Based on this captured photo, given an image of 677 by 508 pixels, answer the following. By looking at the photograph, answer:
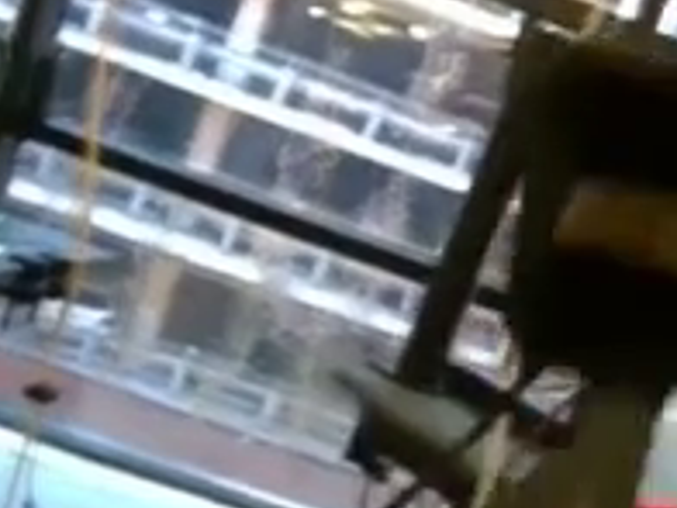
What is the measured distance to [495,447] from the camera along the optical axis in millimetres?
1004

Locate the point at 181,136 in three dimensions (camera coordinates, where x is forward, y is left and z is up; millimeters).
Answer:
(3325, 414, 325)

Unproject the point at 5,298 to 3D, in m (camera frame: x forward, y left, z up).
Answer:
(2.039, 0.539, -0.079)

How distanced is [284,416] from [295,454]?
11.9 centimetres

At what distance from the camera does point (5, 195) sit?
3.394m

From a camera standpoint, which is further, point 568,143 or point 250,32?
point 250,32

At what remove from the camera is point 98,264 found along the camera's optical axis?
3.355 m

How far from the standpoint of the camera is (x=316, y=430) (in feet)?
10.882

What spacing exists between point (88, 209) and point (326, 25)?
0.840 meters

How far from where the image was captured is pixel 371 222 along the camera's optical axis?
3270 millimetres

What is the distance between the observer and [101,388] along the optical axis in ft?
11.133

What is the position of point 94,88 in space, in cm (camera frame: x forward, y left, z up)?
(332.1, 63.9, 45.1)

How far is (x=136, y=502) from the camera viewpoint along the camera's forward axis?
10.285 ft

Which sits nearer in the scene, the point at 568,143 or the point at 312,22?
the point at 568,143

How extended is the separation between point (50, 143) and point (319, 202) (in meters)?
0.755

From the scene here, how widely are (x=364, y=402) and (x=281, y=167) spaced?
218.4 cm

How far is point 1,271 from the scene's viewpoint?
198.8 centimetres

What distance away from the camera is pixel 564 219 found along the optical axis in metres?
0.209

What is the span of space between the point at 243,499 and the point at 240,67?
121.7cm

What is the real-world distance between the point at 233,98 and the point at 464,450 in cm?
240.3
